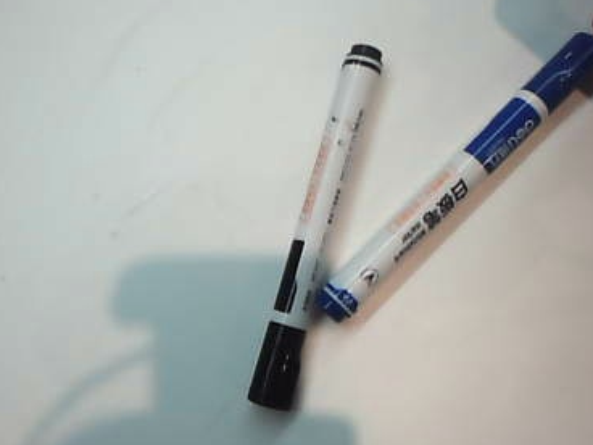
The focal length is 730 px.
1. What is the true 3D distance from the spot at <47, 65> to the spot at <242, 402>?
around 165 mm
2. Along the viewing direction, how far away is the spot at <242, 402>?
around 284 mm
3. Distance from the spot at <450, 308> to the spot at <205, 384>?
around 100 mm
